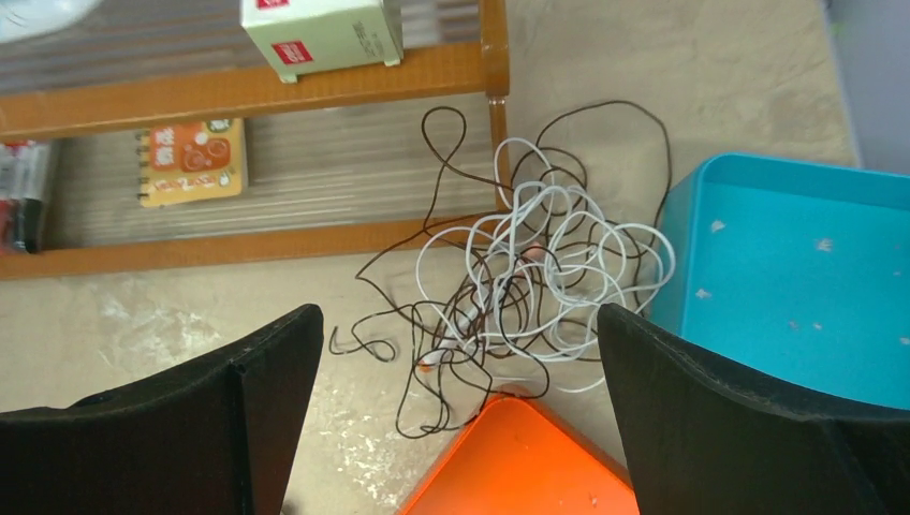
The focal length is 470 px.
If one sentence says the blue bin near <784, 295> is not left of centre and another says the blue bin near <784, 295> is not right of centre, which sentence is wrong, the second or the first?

the second

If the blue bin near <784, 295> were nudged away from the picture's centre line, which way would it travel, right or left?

right

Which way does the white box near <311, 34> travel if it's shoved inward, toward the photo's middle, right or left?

right

